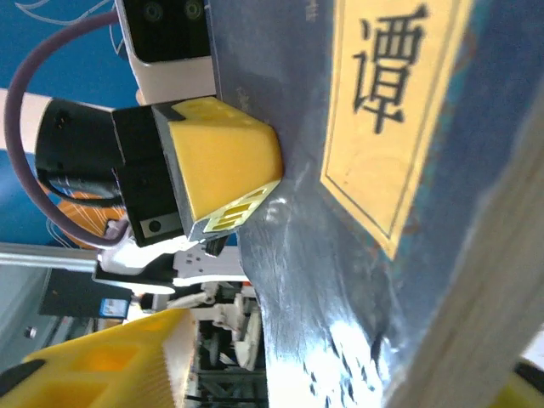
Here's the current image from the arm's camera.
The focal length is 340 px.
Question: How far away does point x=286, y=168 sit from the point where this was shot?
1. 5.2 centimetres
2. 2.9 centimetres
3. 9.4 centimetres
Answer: 3

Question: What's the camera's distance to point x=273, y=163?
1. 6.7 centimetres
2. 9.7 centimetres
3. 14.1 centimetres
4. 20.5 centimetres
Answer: 2

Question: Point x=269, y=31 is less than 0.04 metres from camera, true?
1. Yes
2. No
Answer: 2

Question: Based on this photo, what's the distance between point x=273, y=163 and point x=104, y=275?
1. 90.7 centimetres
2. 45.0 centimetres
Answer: 2

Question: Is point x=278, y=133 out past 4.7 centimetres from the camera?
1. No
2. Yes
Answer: 2

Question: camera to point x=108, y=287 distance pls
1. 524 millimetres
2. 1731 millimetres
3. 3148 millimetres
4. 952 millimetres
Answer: 4

